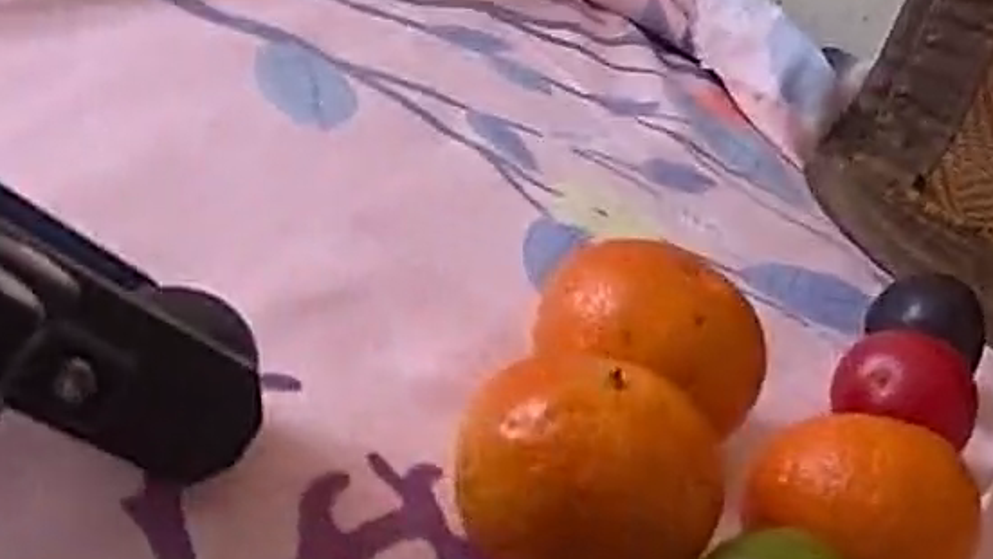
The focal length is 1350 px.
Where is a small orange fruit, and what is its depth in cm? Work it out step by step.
Position in the image: (651, 305)
Opposite edges: (553, 274), (764, 371)
Size in pixels = √((764 − 553)² + (371 − 274)²) = 232 px
Actual size ≈ 4.0 cm
Depth = focal length × actual size / size in pixels = 1350 × 4.0 / 232 = 23.3 cm
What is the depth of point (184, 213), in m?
0.24
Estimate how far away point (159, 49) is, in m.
0.29
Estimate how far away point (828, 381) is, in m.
0.29
